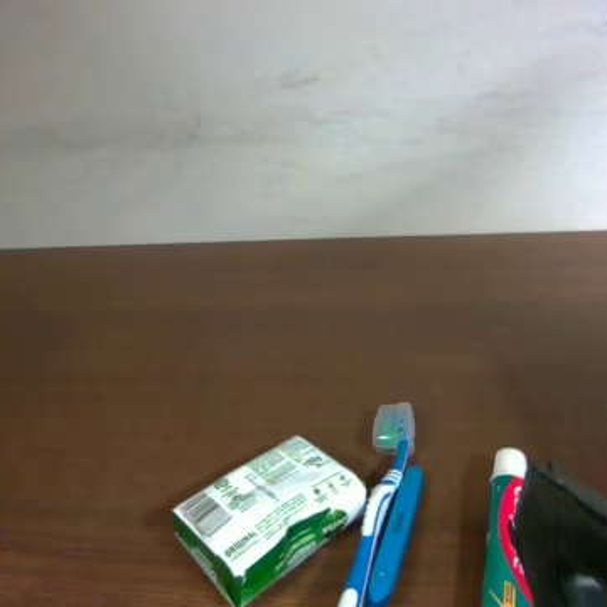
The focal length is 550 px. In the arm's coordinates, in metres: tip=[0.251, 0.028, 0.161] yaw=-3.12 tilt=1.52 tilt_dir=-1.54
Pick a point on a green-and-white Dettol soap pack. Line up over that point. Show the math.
Green-and-white Dettol soap pack: pixel (263, 516)
Spot straight below the gripper: below the picture
Gap right in the picture ≈ -0.008 m
Gap up in the picture ≈ 0.110 m
Picture right, in the arm's axes = (cos(yaw), sin(yaw)) = (cos(-3.12), sin(-3.12)) = (-1.000, -0.022)
Picture up, in the arm's axes = (-sin(yaw), cos(yaw)) = (0.022, -1.000)
Move = gap right × picture right + gap up × picture up = -0.008 × (-1.000, -0.022) + 0.110 × (0.022, -1.000) = (0.010, -0.110) m
New position = tip + move = (0.251, 0.028) + (0.010, -0.110) = (0.261, -0.082) m
Distance to move = √(0.010² + (-0.110)²) = 0.110 m
Lined up before the move (within 0.02 m)? 0.110 ≥ 0.02, so no
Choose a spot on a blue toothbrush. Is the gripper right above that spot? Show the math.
Blue toothbrush: pixel (395, 424)
Spot straight below the gripper: below the picture
Gap right in the picture ≈ 0.071 m
Gap up in the picture ≈ 0.189 m
Picture right, in the arm's axes = (cos(yaw), sin(yaw)) = (cos(-3.12), sin(-3.12)) = (-1.000, -0.022)
Picture up, in the arm's axes = (-sin(yaw), cos(yaw)) = (0.022, -1.000)
Move = gap right × picture right + gap up × picture up = 0.071 × (-1.000, -0.022) + 0.189 × (0.022, -1.000) = (-0.067, -0.191) m
New position = tip + move = (0.251, 0.028) + (-0.067, -0.191) = (0.184, -0.163) m
Distance to move = √((-0.067)² + (-0.191)²) = 0.202 m
Lined up (within 0.02 m)? 0.202 ≥ 0.02, so no
